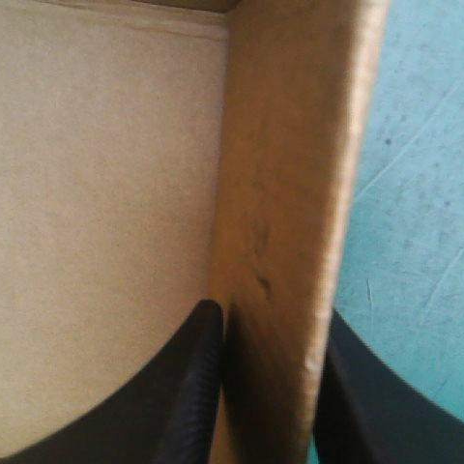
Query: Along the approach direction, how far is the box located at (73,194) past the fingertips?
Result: The box located at (73,194) is 5.9 centimetres ahead.
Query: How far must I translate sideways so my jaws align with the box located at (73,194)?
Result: Estimate: 6.7 centimetres left.
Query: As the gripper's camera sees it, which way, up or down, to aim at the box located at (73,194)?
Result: It has to go up to point at the box located at (73,194).
